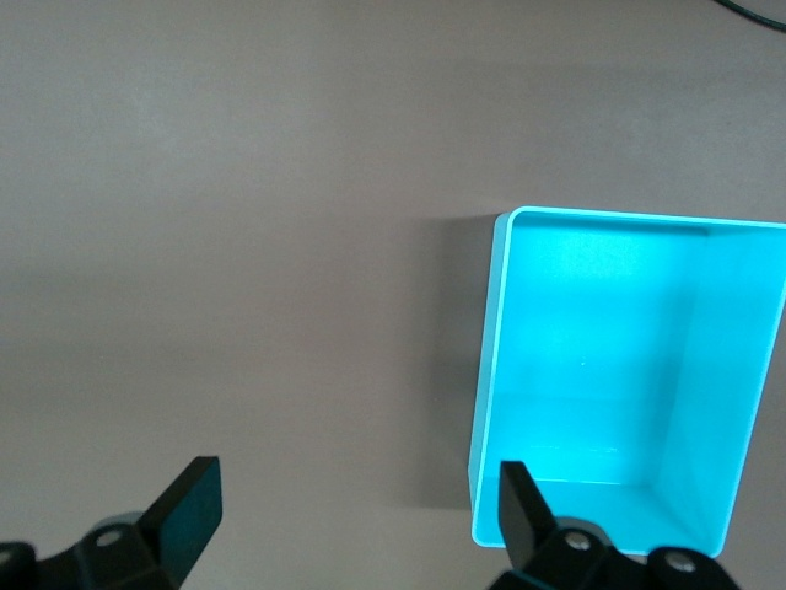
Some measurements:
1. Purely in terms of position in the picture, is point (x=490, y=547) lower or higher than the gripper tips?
lower
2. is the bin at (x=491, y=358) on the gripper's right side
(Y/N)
Y
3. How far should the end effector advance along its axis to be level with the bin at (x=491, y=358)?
10.2 inches
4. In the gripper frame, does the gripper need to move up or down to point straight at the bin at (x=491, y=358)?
down
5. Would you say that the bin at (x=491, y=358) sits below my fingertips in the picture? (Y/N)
N
